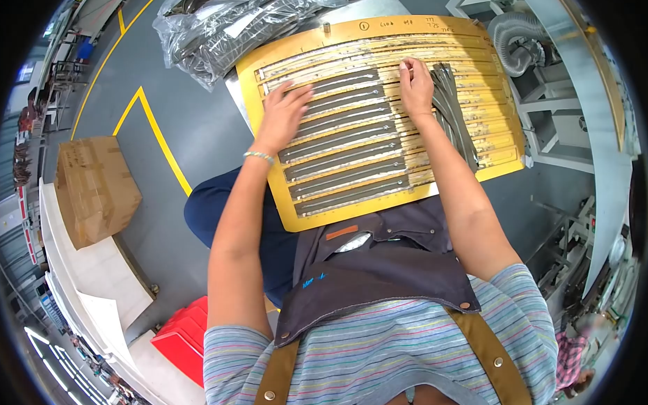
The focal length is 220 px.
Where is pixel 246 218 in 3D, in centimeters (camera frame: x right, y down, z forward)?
(-12.9, 2.6, 33.9)

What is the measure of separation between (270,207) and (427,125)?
1.225ft

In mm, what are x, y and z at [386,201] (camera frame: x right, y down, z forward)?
(138, -2, 456)

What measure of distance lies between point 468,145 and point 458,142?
0.027 meters

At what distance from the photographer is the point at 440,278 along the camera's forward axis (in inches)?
8.60

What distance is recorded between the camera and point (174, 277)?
1247 millimetres

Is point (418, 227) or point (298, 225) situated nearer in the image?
point (418, 227)

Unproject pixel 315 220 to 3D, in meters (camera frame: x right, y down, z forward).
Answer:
(-0.019, 0.039, 0.476)

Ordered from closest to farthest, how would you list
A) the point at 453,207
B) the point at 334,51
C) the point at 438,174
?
the point at 453,207 → the point at 438,174 → the point at 334,51

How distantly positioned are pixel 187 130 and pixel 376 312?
4.124 ft

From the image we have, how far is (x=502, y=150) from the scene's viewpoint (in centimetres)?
41.2

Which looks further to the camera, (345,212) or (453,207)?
(345,212)

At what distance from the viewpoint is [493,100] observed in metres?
0.386

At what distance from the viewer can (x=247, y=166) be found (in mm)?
375

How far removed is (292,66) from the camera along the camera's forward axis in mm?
402

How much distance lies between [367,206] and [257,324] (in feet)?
1.069

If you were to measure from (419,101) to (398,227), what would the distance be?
0.271 meters

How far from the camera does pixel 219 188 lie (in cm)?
42.4

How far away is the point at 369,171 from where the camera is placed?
0.451 meters

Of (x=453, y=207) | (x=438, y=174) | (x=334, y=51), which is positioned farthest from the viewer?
(x=334, y=51)

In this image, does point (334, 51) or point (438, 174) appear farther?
point (334, 51)

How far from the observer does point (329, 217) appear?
470 mm

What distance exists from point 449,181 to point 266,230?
39.3cm
